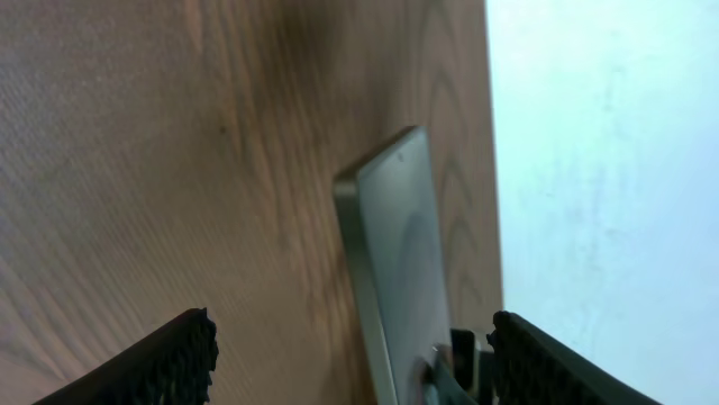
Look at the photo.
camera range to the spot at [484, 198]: 545 millimetres
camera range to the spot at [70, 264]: 239 millimetres
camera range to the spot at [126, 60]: 230 millimetres
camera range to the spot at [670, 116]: 356 millimetres
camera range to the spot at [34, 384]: 244 millimetres
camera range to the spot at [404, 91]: 389 millimetres
